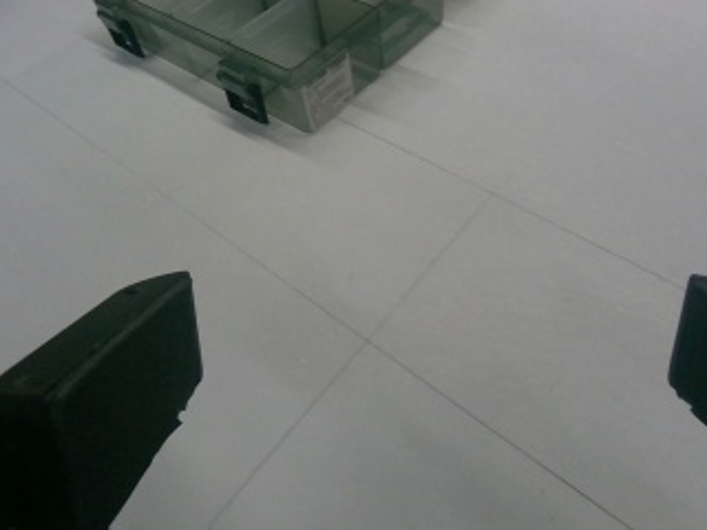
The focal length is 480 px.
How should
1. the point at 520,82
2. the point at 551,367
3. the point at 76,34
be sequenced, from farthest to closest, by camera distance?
the point at 76,34
the point at 520,82
the point at 551,367

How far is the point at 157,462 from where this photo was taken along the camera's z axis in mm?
178

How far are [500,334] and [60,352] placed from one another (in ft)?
0.506

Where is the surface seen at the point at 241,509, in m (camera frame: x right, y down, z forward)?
(-0.038, 0.083, 0.166)

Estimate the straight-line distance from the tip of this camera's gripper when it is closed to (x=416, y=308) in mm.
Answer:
87

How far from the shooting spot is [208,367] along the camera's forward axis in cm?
19.5

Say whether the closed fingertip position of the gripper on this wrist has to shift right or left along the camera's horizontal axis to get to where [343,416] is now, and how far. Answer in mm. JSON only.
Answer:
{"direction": "left", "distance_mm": 20}

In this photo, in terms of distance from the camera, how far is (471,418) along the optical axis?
0.170 m

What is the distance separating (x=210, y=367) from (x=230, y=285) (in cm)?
3.8

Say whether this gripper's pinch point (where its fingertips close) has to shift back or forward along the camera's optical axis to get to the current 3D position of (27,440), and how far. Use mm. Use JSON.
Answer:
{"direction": "back", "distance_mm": 53}

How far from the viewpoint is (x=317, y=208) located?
23.3 cm

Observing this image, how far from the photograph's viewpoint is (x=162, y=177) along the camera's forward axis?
25.8cm

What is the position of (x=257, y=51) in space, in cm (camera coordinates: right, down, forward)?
(-5.1, -11.4, 26.0)

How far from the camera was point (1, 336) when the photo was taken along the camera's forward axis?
218mm

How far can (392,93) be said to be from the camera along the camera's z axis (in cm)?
27.0

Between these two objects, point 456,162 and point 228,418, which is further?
point 456,162

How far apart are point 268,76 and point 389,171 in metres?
0.075

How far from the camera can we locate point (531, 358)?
17.8cm

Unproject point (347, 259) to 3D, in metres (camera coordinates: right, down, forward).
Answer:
(-0.002, -0.002, 0.214)

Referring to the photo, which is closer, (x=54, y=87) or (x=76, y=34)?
(x=54, y=87)

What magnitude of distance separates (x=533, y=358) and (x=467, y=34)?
213 millimetres

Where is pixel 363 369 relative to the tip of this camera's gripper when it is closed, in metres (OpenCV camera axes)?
(-0.013, 0.034, 0.075)

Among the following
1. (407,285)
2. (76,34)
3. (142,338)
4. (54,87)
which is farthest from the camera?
(76,34)

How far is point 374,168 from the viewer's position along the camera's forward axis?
242mm

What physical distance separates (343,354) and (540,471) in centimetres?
8.2

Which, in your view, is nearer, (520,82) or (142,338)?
(142,338)

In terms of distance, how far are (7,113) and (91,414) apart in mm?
321
